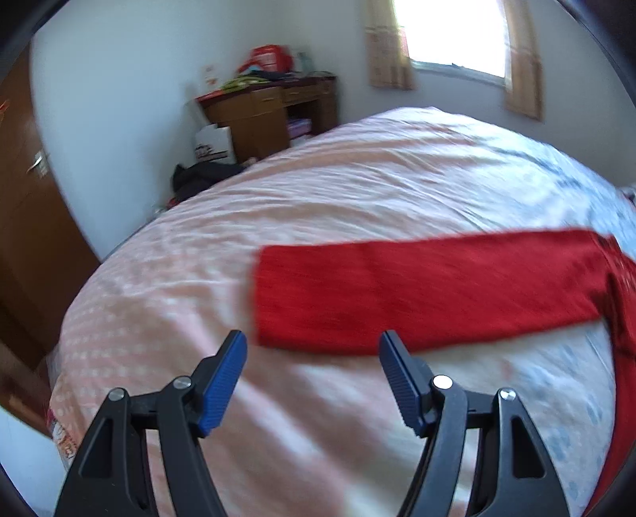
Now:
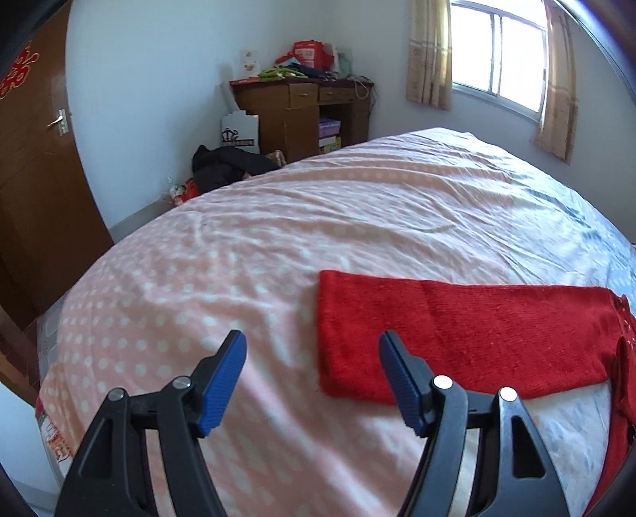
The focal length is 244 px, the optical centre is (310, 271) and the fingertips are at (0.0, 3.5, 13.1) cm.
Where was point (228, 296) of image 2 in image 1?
[185, 281]
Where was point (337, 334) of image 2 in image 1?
[270, 295]
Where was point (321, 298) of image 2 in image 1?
[259, 269]
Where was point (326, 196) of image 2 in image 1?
[275, 187]
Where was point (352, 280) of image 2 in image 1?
[287, 251]
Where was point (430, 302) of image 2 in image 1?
[366, 260]
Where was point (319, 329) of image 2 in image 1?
[257, 294]
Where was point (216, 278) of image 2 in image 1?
[177, 270]
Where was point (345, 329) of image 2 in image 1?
[277, 290]
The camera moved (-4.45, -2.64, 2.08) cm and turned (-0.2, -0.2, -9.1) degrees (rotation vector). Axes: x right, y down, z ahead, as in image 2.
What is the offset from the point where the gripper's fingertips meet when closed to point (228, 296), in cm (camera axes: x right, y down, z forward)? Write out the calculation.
Same point in image 1: (185, 281)
Lens distortion: too large to triangulate
Depth by eye ≈ 16.4 cm
Right of the camera ≈ -5.7 cm
Down from the camera ≈ 1.7 cm
From the fingertips = (right, down, depth) - fingertips = (-5.7, 1.7, 16.4) - (0.0, 3.5, 13.1) = (-5.7, -1.8, 3.3) cm
Between the fingers? no
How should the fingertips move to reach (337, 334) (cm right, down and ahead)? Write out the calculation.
Same point in image 1: (270, 295)
Lens distortion: small
Without the rotation = (270, 295) rotated by (0.2, 0.2, 9.1) degrees = (268, 288)
Disparity in x = 268 - 337 = -69 px
Pixels from centre = 268 - 310 = -42 px
Depth = (focal length × move right - pixels from centre × move ahead) / disparity = (244 × (-4.45) - (-42) × 2.08) / (-69) = (-1085.8 - (-87.36)) / (-69) = -998.44 / (-69) = 14.5 cm
Right of the camera = (x - centre x) × depth / focal length = (337 - 310) × 14.5 / 244 = 1.6 cm
Down from the camera = (y - centre y) × depth / focal length = (334 - 271) × 14.5 / 244 = 3.7 cm
From the fingertips = (right, down, depth) - fingertips = (1.6, 3.7, 14.5) - (0.0, 3.5, 13.1) = (1.6, 0.2, 1.4) cm
Between the fingers? maybe
